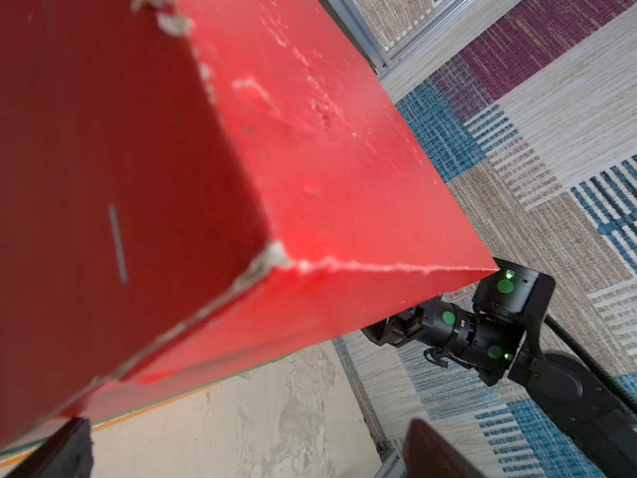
how far pixel (554, 236) from the red box at (152, 164)
No need to be exact. Spell it out. seven hundred fifty-eight millimetres
I want to know how far the red box at (152, 164) is from the camera. No need to be exact. Spell it out. fifty-nine millimetres
please estimate depth for pixel (554, 236)
No need to be exact. Spell it out. six hundred eighty millimetres
Which is nearest the camera out of pixel (97, 44) and pixel (414, 397)? pixel (97, 44)
